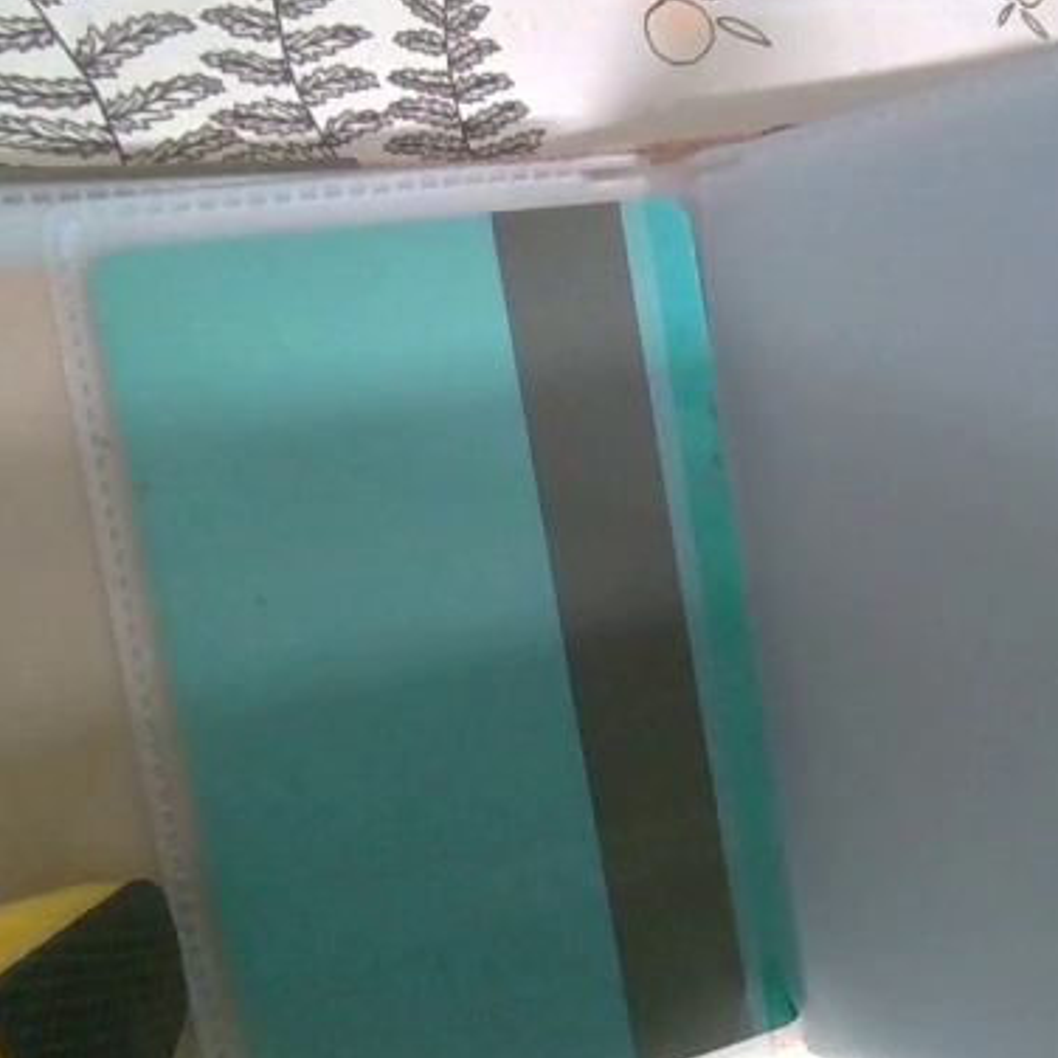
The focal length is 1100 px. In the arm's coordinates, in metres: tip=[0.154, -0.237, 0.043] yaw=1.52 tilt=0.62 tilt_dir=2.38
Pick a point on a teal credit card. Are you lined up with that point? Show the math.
Teal credit card: pixel (339, 727)
Where the gripper would land if lowered straight down: (609, 858)
Offset right in the picture ≈ -0.027 m
Offset up in the picture ≈ 0.016 m
Picture right, in the arm's axes = (cos(yaw), sin(yaw)) = (cos(1.52), sin(1.52)) = (0.051, 0.999)
Picture up, in the arm's axes = (-sin(yaw), cos(yaw)) = (-0.999, 0.051)
Move = offset right × picture right + offset up × picture up = -0.027 × (0.051, 0.999) + 0.016 × (-0.999, 0.051) = (-0.017, -0.026) m
Target = tip + move = (0.154, -0.237) + (-0.017, -0.026) = (0.137, -0.263) m
Distance to move = √((-0.017)² + (-0.026)²) = 0.031 m
Lined up (within 0.02 m)? 0.031 ≥ 0.02, so no
